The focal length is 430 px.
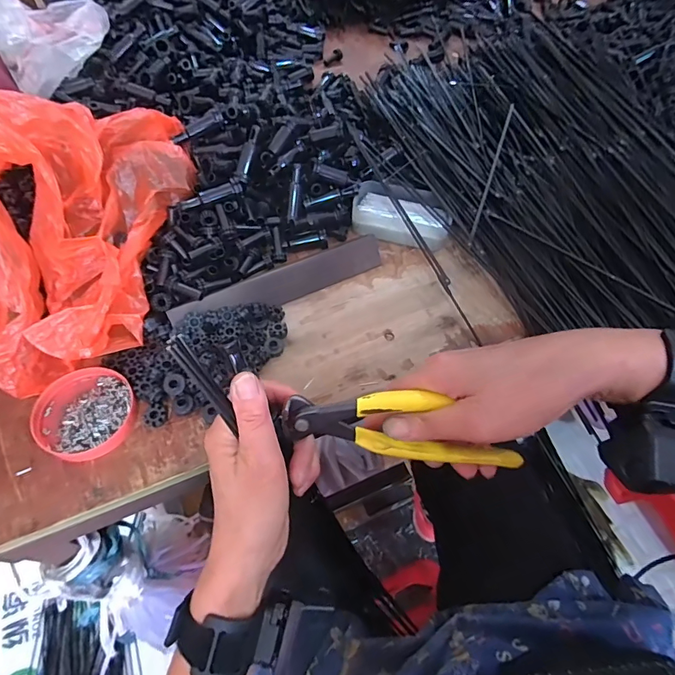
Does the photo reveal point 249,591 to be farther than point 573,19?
No

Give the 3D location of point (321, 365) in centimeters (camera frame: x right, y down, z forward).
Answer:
(-1.6, 2.8, 43.0)

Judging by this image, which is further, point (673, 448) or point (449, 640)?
point (449, 640)

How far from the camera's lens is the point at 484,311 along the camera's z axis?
479 millimetres

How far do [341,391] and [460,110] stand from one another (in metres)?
0.42

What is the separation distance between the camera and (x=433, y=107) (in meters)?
0.58

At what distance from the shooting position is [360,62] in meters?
0.79

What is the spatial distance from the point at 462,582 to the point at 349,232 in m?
0.43

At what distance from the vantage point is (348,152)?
55.1 cm

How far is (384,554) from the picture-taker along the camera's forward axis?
1.04 metres

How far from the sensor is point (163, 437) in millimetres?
378

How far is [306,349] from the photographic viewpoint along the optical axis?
440 mm

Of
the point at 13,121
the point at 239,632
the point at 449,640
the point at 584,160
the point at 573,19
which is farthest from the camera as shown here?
the point at 573,19

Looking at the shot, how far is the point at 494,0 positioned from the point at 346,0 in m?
0.34

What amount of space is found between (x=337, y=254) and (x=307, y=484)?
260 mm

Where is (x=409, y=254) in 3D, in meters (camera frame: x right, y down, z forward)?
(0.087, -0.101, 0.516)

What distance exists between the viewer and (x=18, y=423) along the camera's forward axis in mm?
376

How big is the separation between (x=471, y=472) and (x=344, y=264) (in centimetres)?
26.9

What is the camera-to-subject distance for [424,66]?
0.62 meters

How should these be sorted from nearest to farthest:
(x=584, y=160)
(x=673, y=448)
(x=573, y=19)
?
(x=673, y=448), (x=584, y=160), (x=573, y=19)

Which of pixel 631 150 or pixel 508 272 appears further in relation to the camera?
pixel 631 150

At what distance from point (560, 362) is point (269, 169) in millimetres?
393

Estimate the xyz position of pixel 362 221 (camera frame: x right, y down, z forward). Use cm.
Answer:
(3.1, -14.3, 52.6)
